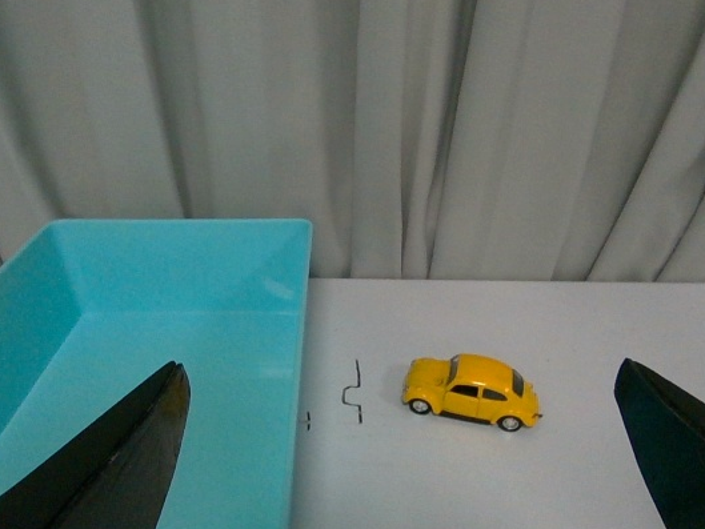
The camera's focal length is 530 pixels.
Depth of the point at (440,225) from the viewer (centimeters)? 54.3 cm
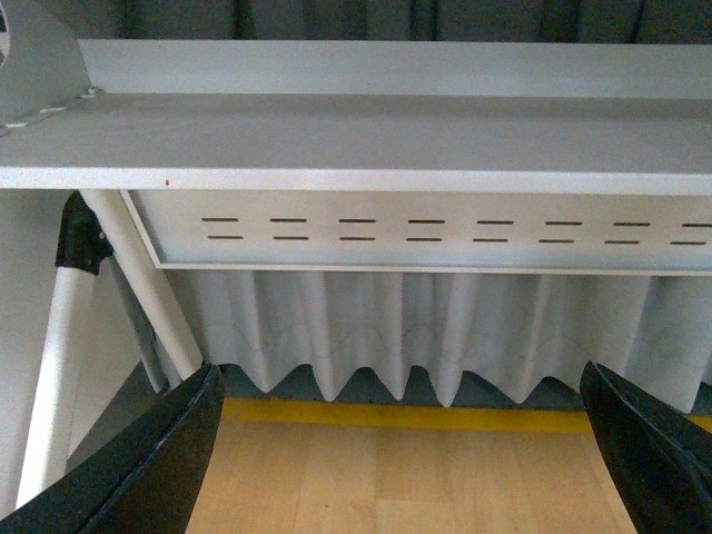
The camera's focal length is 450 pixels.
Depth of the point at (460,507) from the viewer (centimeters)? 68.2 cm
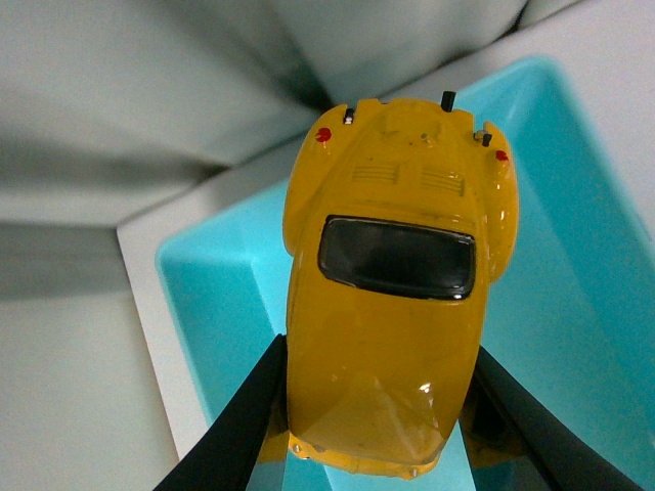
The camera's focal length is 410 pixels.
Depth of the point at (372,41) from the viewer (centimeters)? 21.4 cm
